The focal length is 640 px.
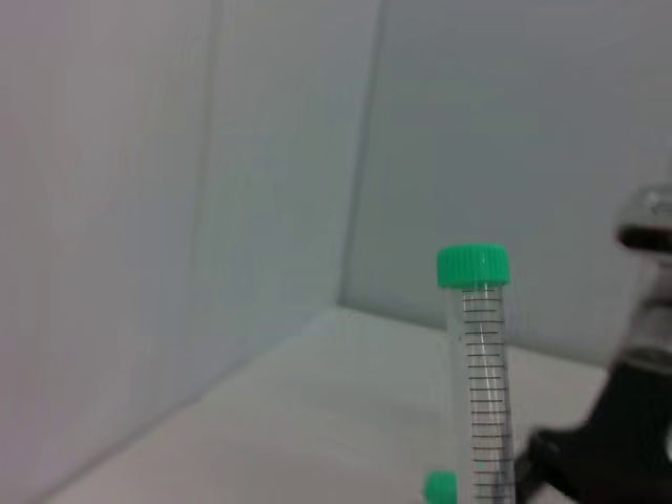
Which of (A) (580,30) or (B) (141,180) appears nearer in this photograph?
(B) (141,180)

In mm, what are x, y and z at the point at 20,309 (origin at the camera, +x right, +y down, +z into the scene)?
(-191, 34, 400)

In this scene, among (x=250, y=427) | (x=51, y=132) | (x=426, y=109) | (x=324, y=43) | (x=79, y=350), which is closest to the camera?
(x=51, y=132)

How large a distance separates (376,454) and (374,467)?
0.020 meters

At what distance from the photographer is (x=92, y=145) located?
1.382 feet

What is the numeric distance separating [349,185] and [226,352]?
31.2 centimetres

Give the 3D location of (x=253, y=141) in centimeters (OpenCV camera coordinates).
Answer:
(-7.2, -10.9, 61.2)

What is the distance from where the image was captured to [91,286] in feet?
1.493

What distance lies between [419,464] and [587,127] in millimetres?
451

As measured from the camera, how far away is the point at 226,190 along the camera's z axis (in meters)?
0.591

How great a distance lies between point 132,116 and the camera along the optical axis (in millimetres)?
449

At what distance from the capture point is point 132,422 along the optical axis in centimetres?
53.9

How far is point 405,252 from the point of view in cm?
87.5

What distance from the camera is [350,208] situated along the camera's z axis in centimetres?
89.2

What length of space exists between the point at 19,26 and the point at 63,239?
0.134 metres

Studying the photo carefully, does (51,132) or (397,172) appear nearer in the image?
(51,132)

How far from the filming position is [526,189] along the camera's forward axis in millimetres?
799

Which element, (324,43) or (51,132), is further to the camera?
(324,43)

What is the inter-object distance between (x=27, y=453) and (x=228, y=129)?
30.0 centimetres

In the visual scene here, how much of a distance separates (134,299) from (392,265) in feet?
1.479

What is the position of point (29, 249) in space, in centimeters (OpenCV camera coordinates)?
(-18.3, -0.3, 39.5)

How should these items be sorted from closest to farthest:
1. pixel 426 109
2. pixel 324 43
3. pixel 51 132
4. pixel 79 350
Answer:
pixel 51 132, pixel 79 350, pixel 324 43, pixel 426 109

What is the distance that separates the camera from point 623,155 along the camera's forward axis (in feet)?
2.465
